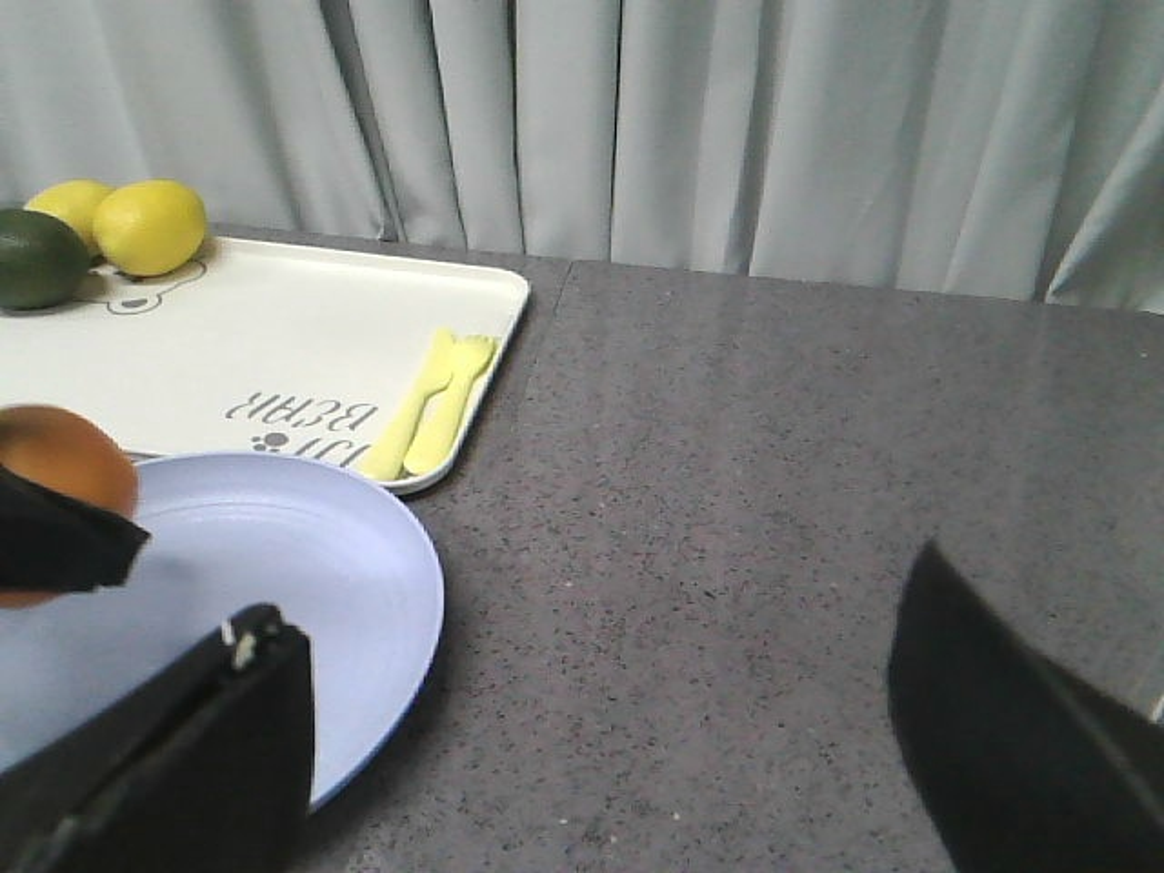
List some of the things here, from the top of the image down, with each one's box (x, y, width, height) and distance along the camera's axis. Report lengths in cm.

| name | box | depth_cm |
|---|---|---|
| gray curtain | [0, 0, 1164, 311] | 63.4 |
| yellow lemon | [93, 178, 114, 98] | 64.6 |
| yellow lemon | [25, 178, 88, 78] | 64.4 |
| white tray | [0, 238, 529, 255] | 59.7 |
| yellow plastic fork | [356, 327, 101, 155] | 49.3 |
| yellow plastic fork | [404, 335, 93, 140] | 50.8 |
| light blue plate | [0, 453, 444, 356] | 42.7 |

